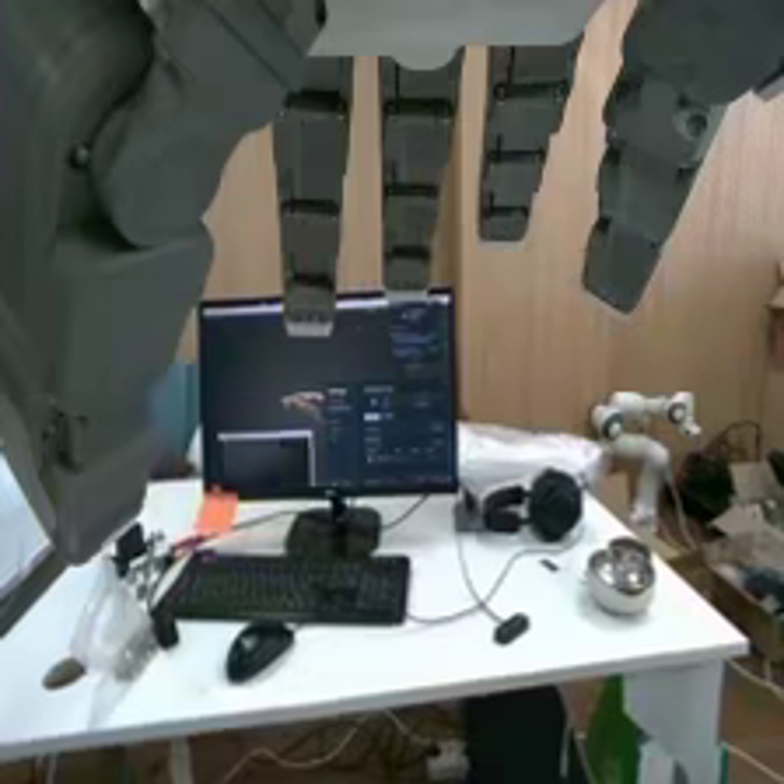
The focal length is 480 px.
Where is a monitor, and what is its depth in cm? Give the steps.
Position in the image: (330, 400)
Endpoints: (200, 400), (452, 392)
Span in pixels = sqrt((452 - 200)**2 + (400 - 392)**2) = 252 px
Physical span ~ 53.1 cm
Depth = focal length * physical span / span in pixels = 480 * 53.1 / 252 = 101.1 cm
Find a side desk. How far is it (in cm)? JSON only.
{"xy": [523, 652], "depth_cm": 73.7}
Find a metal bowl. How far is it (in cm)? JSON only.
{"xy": [621, 575], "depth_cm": 82.1}
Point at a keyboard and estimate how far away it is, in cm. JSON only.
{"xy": [292, 589], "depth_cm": 86.7}
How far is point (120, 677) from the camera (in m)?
0.701
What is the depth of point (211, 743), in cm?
159.3
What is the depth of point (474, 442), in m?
1.126
